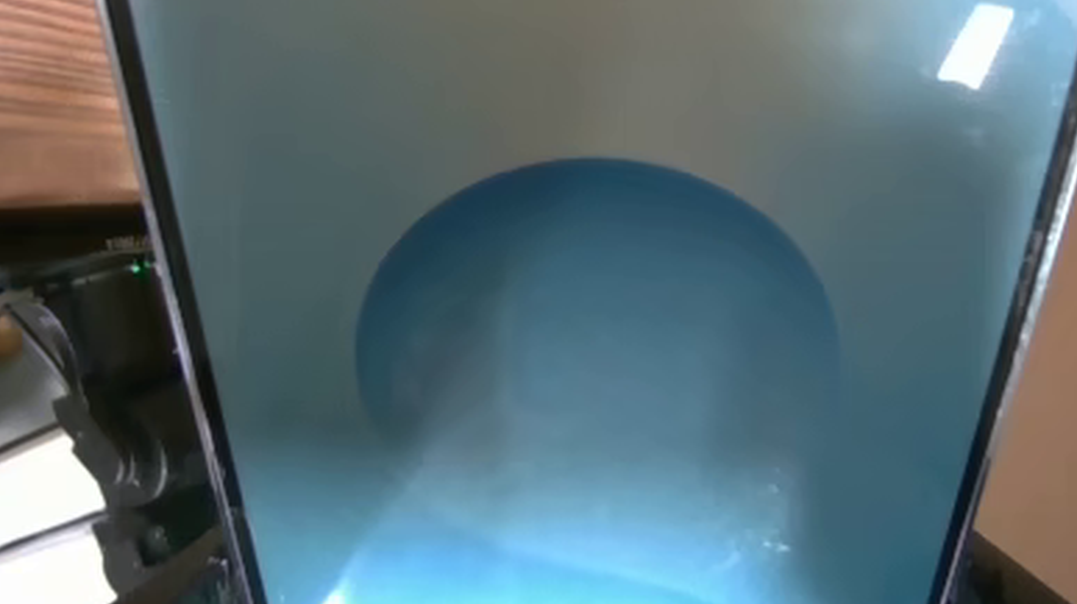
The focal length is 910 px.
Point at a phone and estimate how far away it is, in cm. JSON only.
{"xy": [610, 43], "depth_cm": 6.4}
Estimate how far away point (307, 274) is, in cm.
7.3
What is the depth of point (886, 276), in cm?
7.2
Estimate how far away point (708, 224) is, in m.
0.07
